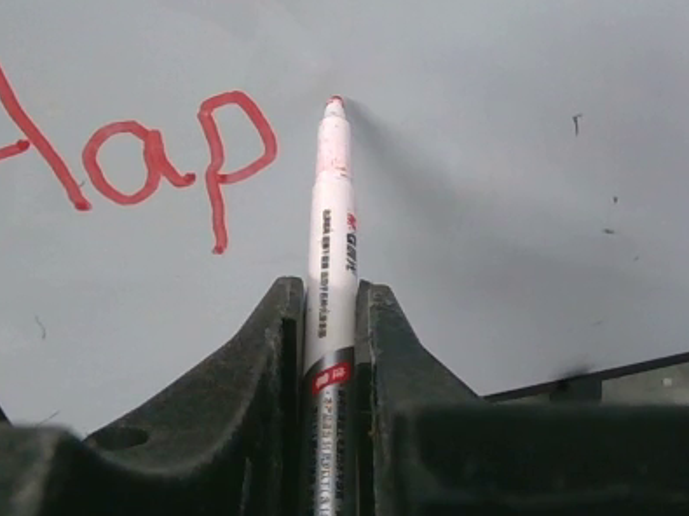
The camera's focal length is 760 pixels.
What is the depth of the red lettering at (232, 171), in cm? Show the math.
Real span ≈ 1.6 cm
Endpoints: (205, 174), (264, 168)
Apparent span = √((264 − 205)² + (174 − 168)²) = 59 px
Depth = focal length × real span / apparent span = 760 × 1.6 / 59 = 20.6 cm
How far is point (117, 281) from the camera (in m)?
0.223
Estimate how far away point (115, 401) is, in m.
0.254
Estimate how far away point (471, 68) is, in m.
0.200
